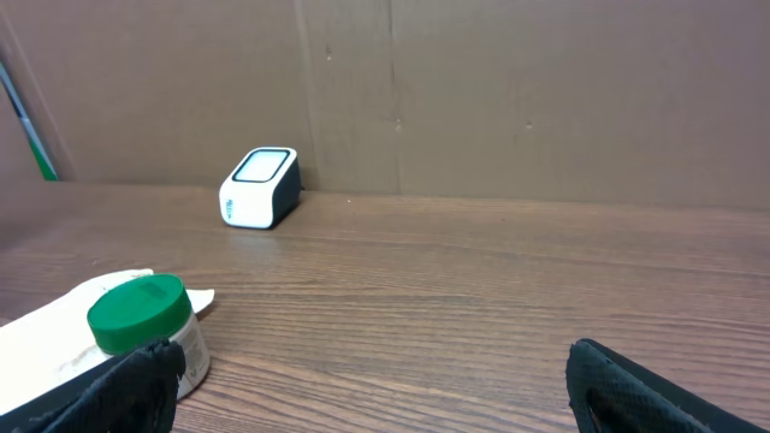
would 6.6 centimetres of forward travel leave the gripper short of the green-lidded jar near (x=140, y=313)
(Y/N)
Y.
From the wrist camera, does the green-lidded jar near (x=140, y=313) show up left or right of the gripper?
Left.
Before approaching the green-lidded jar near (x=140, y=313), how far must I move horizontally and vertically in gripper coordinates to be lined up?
Left 17.4 centimetres, down 10.9 centimetres.
